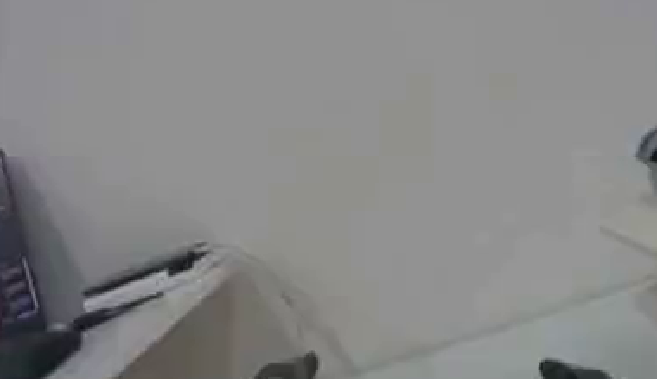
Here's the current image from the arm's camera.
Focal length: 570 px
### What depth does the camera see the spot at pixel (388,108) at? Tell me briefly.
Its depth is about 70.5 centimeters.

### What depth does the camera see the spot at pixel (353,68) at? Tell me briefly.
Its depth is about 70.7 centimeters.

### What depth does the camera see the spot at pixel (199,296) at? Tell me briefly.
Its depth is about 66.0 centimeters.

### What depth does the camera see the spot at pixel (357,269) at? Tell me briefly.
Its depth is about 75.5 centimeters.

